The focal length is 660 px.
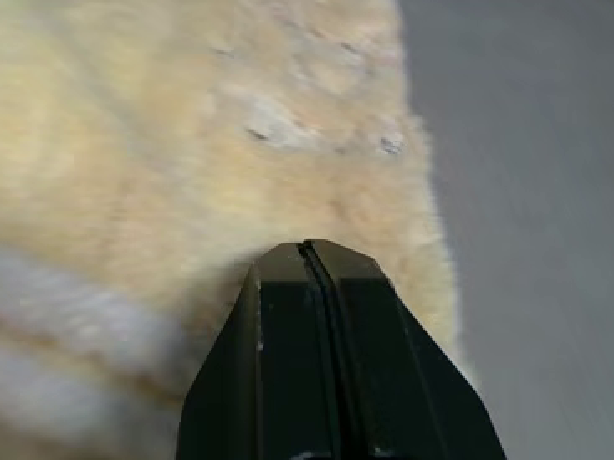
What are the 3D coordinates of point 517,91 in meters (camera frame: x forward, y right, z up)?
(0.194, 0.060, 0.040)

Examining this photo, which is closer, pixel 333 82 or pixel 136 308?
pixel 136 308

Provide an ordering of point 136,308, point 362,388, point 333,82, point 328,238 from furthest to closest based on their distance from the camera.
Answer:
1. point 333,82
2. point 328,238
3. point 136,308
4. point 362,388

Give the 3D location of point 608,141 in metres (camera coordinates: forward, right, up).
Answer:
(0.195, 0.085, 0.025)

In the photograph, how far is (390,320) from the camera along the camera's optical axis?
72 millimetres

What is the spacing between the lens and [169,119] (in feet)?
0.363

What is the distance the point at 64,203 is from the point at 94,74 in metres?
0.033

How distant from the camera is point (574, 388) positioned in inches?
5.16

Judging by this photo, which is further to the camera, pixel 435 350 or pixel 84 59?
pixel 84 59

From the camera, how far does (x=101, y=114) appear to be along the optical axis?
10.3cm

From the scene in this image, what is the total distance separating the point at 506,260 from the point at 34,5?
10.8 centimetres

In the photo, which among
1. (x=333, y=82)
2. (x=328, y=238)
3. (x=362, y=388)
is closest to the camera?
(x=362, y=388)

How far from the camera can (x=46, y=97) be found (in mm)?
100

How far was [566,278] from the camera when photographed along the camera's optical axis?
150mm

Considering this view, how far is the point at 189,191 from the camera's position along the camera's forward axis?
10.1cm

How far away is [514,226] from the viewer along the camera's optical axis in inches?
6.03

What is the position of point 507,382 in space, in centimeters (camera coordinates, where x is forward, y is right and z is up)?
(12.5, 3.6, -2.8)

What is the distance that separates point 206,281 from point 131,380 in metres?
0.017

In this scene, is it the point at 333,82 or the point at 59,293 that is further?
the point at 333,82

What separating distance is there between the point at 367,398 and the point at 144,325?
0.034 metres

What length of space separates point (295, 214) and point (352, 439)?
0.053m

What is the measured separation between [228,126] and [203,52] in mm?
21

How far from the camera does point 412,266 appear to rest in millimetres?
120
